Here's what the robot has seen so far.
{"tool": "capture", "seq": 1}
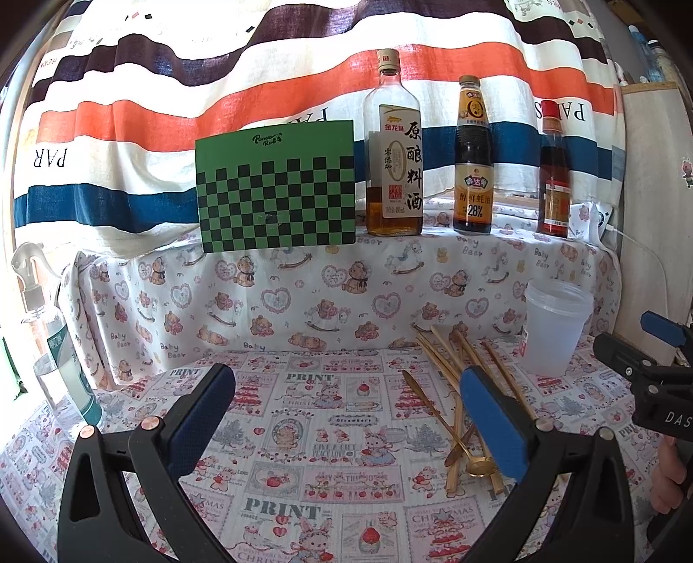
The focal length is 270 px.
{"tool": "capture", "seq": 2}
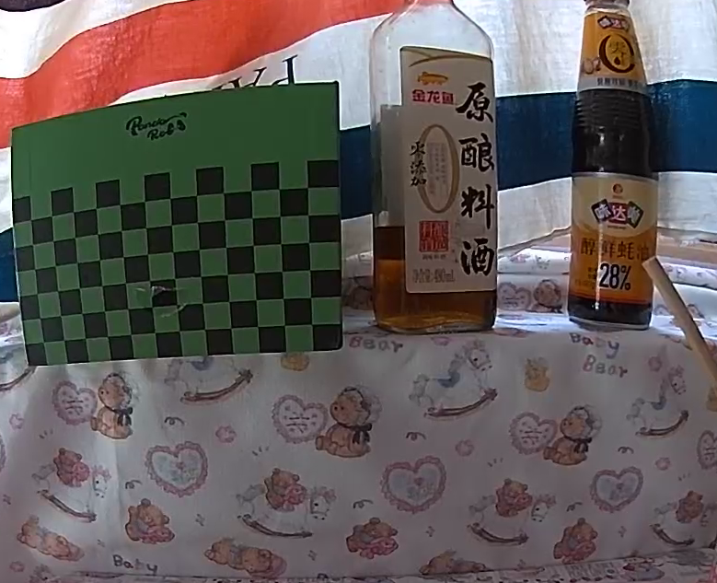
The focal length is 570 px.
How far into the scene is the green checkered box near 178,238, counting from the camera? 0.267 m
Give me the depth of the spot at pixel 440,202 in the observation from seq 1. 0.400 m
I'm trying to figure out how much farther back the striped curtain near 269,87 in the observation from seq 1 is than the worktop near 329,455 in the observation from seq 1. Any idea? 0.094 m
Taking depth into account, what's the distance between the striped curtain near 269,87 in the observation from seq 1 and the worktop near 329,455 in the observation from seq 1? 0.439 m
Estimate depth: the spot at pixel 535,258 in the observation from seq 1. 0.313 m
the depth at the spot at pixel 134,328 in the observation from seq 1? 0.325 m
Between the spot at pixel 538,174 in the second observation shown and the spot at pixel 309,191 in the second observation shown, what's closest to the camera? The spot at pixel 309,191 in the second observation shown
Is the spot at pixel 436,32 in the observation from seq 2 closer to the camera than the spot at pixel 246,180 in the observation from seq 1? No
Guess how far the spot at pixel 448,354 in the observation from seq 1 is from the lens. 0.316 m
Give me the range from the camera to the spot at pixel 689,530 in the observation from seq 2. 0.313 m
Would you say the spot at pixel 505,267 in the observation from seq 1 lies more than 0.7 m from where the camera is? No
